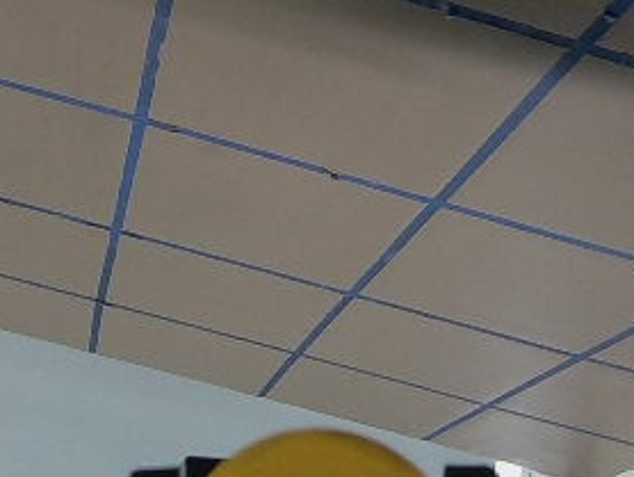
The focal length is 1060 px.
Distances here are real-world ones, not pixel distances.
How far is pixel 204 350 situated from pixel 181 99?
0.62 meters

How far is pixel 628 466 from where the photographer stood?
1438 mm

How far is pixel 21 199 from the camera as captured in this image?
98.8 cm

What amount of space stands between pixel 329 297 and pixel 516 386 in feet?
0.91

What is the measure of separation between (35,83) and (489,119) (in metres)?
0.33

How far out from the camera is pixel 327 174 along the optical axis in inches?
32.47

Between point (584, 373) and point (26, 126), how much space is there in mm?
635

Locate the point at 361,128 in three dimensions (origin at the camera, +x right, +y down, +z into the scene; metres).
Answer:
(0.031, -0.077, 0.750)

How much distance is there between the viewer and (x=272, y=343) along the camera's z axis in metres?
1.25

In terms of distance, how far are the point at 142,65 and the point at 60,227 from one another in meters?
0.35

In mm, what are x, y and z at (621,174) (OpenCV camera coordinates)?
(208, -45, 743)

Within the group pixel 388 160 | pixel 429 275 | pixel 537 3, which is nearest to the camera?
pixel 537 3

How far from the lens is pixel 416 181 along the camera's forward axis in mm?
809

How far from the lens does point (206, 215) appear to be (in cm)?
94.1

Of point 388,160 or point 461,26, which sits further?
point 388,160

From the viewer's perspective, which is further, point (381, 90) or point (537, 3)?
point (381, 90)

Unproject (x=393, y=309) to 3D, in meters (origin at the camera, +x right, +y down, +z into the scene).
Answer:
(0.075, 0.069, 1.074)

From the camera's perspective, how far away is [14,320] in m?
1.37

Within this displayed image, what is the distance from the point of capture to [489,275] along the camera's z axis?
946 millimetres

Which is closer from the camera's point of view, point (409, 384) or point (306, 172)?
point (306, 172)

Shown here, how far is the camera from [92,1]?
65.9cm

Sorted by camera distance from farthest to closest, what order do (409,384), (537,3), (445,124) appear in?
(409,384) → (445,124) → (537,3)

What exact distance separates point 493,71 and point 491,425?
2.694ft
